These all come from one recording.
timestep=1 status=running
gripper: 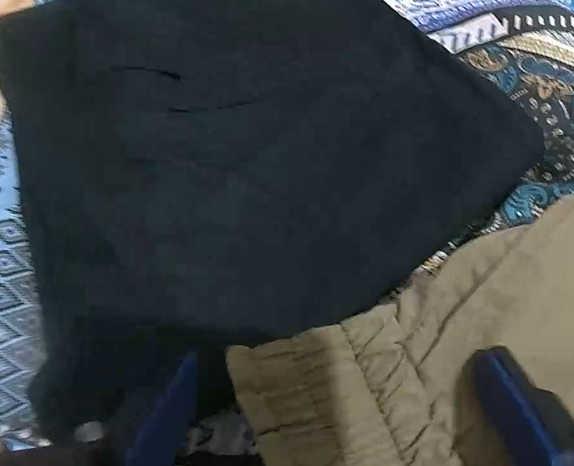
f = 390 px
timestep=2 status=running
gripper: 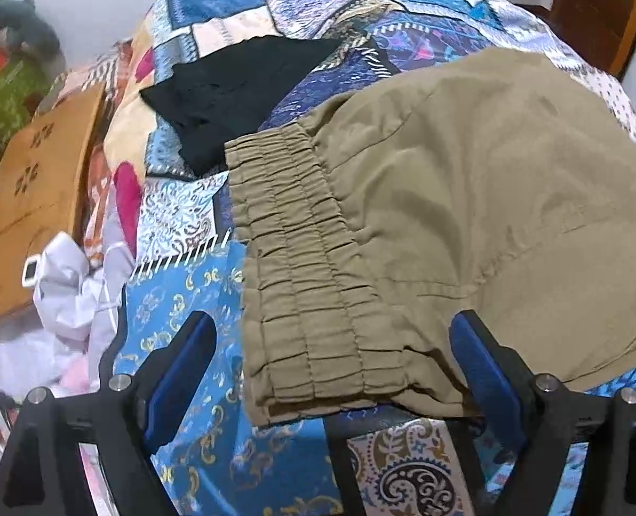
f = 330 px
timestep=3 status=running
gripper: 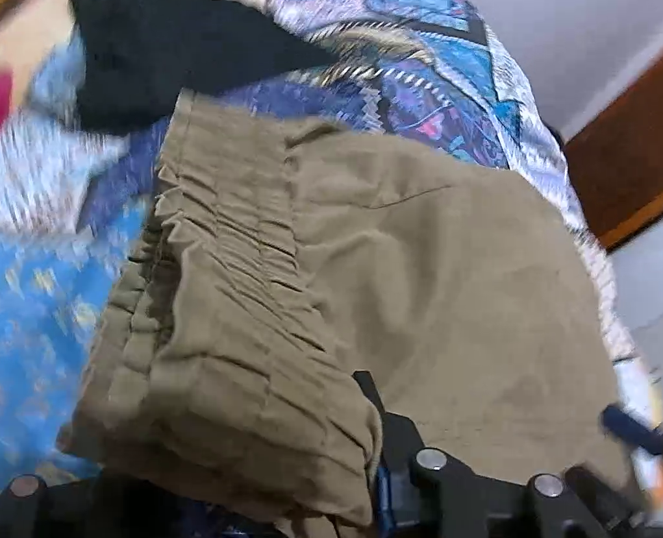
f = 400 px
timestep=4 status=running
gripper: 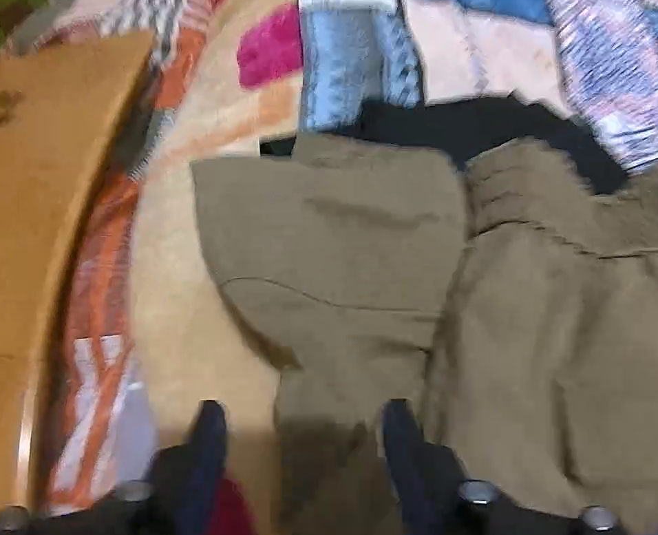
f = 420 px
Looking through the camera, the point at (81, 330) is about 24 cm away.
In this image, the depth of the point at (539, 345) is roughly 15 cm.
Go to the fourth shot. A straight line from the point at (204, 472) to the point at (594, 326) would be 16 cm long.
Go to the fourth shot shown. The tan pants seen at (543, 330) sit 15 cm from the camera.
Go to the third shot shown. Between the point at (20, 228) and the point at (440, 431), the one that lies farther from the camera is the point at (20, 228).
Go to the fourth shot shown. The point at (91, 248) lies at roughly 26 cm from the camera.
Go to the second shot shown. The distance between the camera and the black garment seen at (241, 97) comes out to 40 cm.
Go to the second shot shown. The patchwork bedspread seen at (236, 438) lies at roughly 12 cm from the camera.
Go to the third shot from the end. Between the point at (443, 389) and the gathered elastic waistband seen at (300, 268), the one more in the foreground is the point at (443, 389).
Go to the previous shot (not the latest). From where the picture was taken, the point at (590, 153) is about 193 cm away.
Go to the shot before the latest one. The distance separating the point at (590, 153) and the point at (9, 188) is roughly 255 cm.
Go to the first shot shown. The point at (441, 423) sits 8 cm from the camera.
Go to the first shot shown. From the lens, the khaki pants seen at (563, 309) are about 9 cm away.
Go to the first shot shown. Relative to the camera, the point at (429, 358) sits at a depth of 9 cm.
